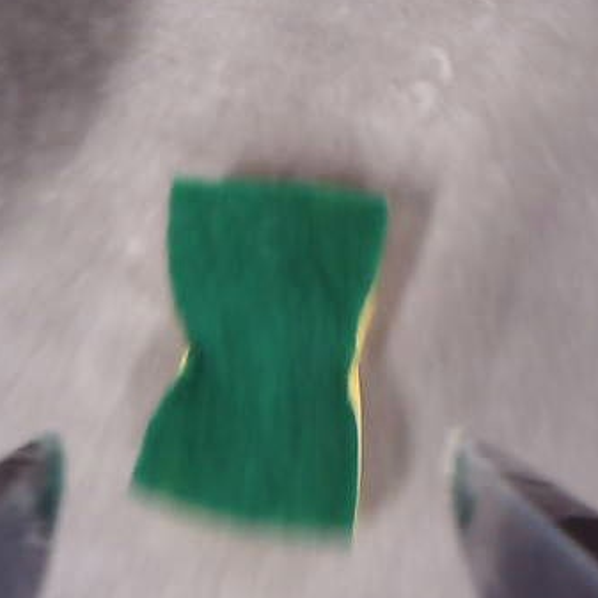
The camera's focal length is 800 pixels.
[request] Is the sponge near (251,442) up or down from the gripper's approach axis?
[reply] Down
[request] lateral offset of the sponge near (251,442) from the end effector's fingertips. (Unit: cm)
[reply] Left by 0.3 cm
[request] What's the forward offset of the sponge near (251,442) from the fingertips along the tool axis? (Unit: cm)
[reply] Roughly 9.6 cm
